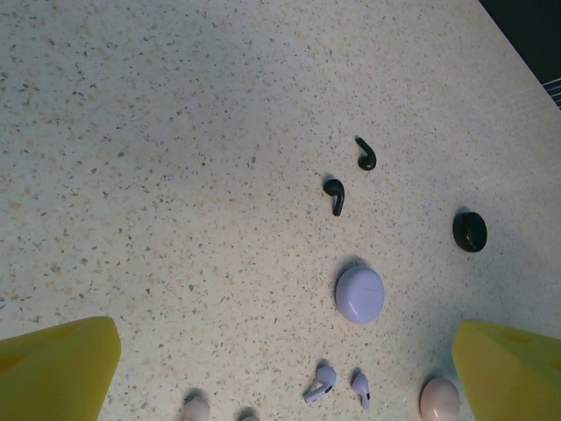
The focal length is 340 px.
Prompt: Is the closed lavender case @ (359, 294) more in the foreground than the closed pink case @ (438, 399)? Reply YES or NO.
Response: YES.

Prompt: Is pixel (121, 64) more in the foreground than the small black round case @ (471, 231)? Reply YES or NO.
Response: YES.

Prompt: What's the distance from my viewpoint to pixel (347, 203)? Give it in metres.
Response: 0.316 metres.

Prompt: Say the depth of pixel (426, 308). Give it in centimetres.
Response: 36.6 centimetres.

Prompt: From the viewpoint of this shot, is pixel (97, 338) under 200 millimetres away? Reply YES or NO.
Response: YES.

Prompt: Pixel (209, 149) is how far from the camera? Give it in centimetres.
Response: 24.6 centimetres.

